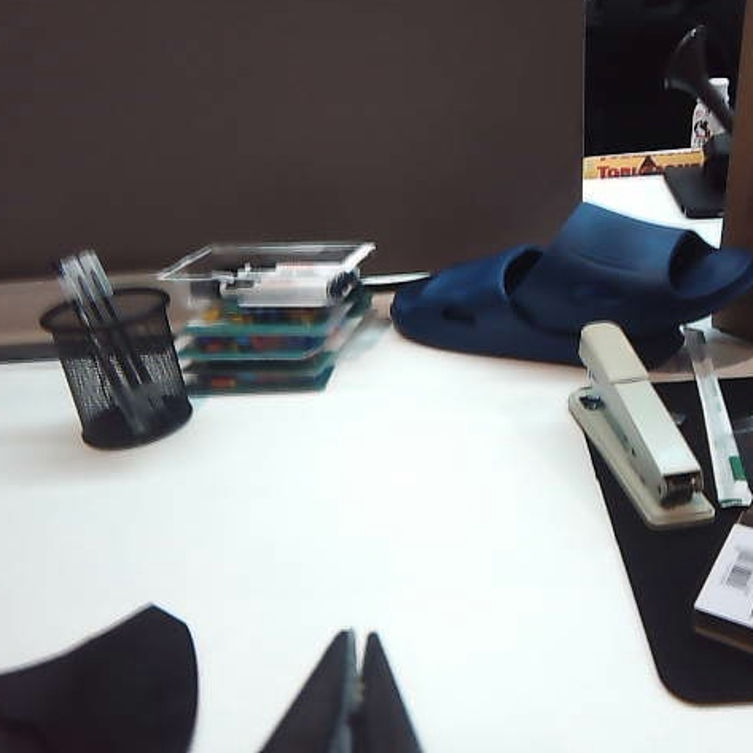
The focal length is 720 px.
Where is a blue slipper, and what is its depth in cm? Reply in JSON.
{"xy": [573, 284], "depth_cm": 57.1}
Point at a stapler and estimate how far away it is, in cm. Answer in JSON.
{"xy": [639, 427], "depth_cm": 41.8}
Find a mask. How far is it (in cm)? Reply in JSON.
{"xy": [89, 690], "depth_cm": 33.5}
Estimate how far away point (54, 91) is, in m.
0.728
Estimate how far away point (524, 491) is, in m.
0.450
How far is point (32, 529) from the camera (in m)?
0.462
